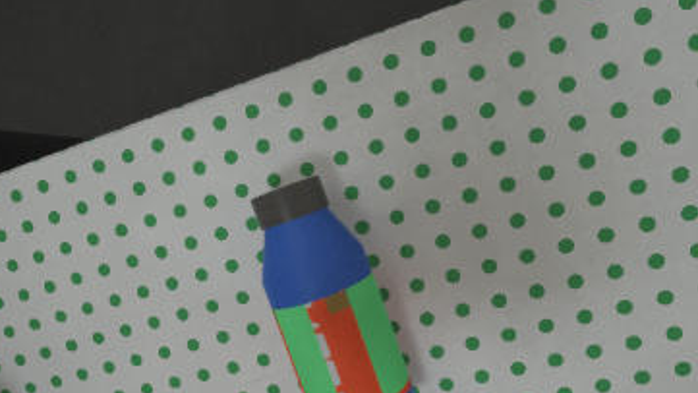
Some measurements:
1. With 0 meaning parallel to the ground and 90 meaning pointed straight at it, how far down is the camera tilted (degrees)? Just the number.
84
